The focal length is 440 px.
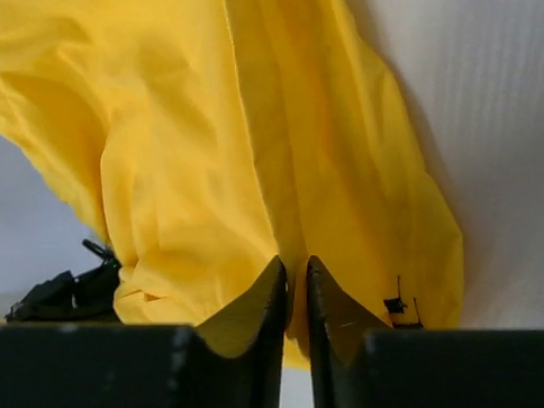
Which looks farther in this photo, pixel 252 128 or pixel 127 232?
pixel 127 232

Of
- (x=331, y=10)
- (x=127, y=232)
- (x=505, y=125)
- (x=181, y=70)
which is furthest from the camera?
(x=127, y=232)

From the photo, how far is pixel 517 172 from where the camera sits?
0.120 m

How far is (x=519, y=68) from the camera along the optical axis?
10.9 cm

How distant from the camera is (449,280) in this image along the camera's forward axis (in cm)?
15.3

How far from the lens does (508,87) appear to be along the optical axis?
0.114 meters

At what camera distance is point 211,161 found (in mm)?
240

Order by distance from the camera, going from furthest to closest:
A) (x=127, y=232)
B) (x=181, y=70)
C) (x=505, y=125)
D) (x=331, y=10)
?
(x=127, y=232) > (x=181, y=70) > (x=331, y=10) > (x=505, y=125)

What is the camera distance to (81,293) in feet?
2.026

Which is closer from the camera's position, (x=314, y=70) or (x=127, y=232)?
(x=314, y=70)

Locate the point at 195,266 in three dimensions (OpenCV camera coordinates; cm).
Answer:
(-4.7, 3.8, 27.5)

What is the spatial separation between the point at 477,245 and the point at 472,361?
0.116 meters

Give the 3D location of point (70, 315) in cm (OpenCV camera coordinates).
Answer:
(-23.7, 13.1, 53.6)

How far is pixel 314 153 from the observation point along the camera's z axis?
177mm

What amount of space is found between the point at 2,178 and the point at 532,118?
86.7cm

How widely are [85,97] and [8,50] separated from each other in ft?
0.175

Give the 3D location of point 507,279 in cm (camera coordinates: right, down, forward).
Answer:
(7.3, 2.3, 13.5)

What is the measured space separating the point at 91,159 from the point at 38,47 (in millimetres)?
80

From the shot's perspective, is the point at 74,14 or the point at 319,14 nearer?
the point at 319,14

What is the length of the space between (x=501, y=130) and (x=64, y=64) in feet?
0.915

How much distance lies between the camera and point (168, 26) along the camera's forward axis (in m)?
0.240

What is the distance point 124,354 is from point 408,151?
13.6 cm

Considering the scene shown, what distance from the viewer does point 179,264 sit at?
288mm
